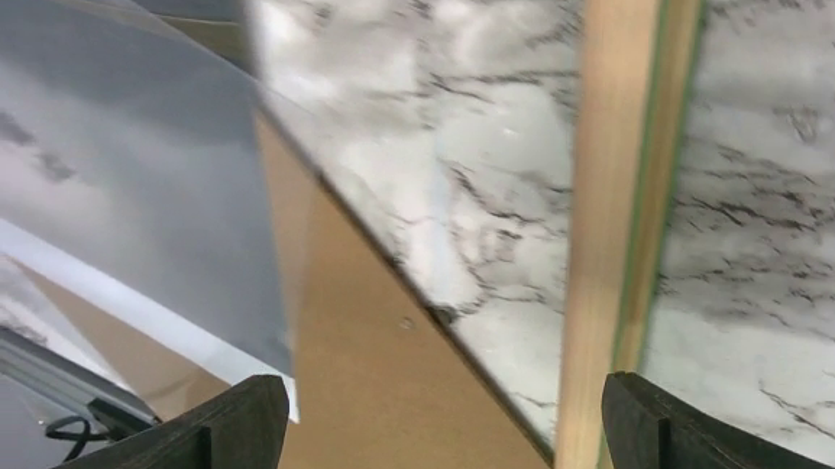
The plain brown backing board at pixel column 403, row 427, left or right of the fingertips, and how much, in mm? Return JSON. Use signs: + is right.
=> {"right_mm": -23}
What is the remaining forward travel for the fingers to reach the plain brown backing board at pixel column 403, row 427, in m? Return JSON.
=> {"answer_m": 0.049}
